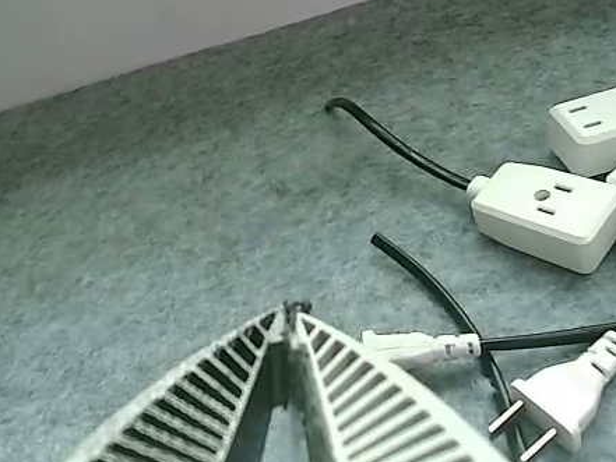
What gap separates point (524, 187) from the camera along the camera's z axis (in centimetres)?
23.8

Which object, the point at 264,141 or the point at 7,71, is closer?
the point at 264,141

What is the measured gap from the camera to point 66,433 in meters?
0.257

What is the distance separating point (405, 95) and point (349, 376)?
25.3 centimetres

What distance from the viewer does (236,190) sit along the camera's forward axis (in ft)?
1.084

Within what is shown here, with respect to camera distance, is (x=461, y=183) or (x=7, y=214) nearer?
(x=461, y=183)

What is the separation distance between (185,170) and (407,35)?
157 millimetres

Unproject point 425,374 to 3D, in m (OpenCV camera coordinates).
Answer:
(0.041, 0.050, 0.220)

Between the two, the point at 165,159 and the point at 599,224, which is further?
the point at 165,159

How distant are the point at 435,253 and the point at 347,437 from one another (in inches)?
6.62

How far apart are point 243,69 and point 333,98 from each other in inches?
3.52

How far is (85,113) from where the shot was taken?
1.496 feet

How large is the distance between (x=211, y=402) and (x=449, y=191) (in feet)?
0.638

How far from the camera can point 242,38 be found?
1.496ft

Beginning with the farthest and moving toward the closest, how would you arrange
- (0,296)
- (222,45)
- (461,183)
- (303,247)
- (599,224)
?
(222,45) → (0,296) → (303,247) → (461,183) → (599,224)

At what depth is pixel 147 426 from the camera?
0.315 feet

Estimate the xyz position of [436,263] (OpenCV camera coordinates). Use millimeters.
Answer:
(51, 13, 252)

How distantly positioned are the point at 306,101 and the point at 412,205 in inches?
4.72

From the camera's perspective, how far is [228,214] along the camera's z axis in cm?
31.9

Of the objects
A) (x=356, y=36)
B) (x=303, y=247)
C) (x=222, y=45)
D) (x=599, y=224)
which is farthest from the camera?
(x=222, y=45)

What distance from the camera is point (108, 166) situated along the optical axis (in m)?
0.393

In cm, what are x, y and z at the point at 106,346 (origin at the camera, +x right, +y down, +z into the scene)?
(-9.0, 5.2, 28.3)

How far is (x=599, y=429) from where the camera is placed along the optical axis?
0.616ft
